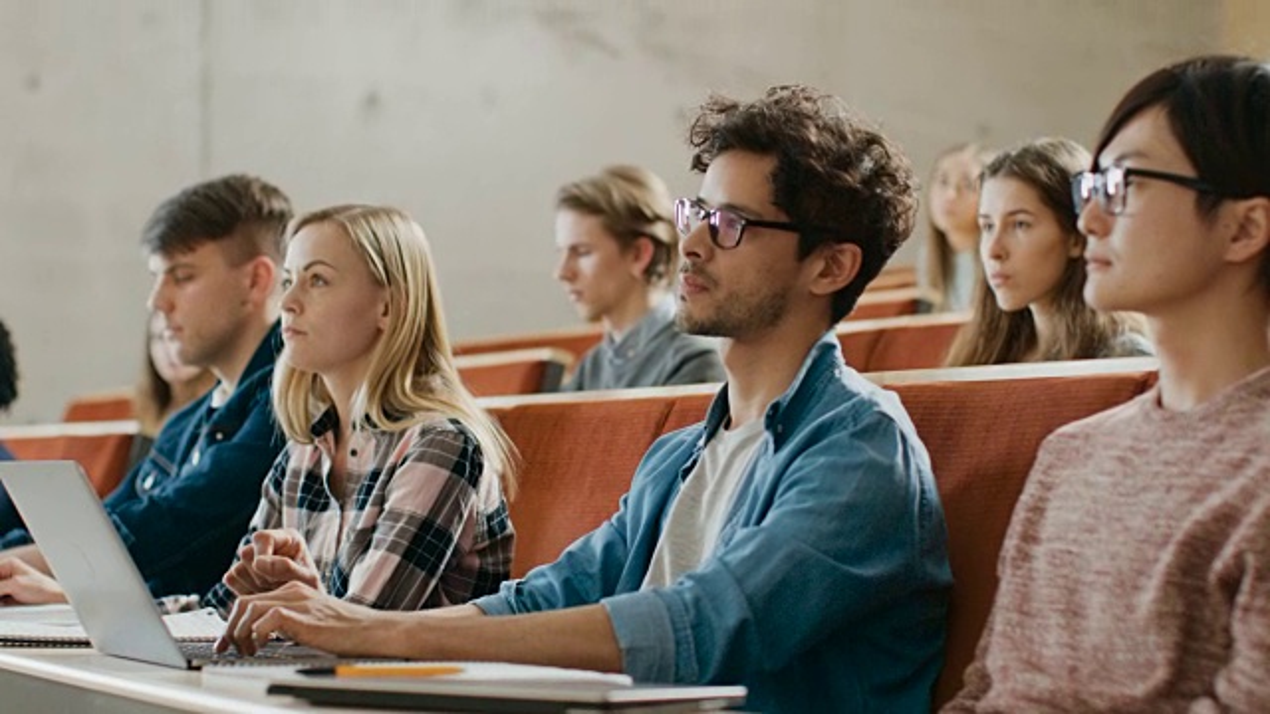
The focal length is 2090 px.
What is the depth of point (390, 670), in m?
1.416
